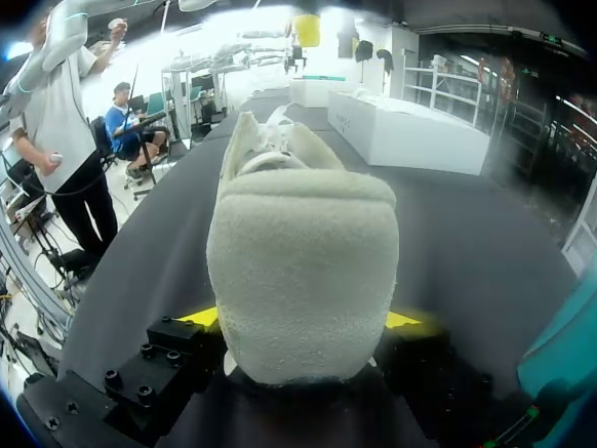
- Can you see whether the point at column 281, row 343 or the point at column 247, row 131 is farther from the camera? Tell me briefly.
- The point at column 247, row 131 is further away.
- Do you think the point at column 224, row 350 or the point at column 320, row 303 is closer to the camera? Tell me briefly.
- The point at column 320, row 303.
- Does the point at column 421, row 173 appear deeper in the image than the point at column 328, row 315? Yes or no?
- Yes
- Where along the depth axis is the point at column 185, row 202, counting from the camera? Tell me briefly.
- The depth is 26.2 centimeters.
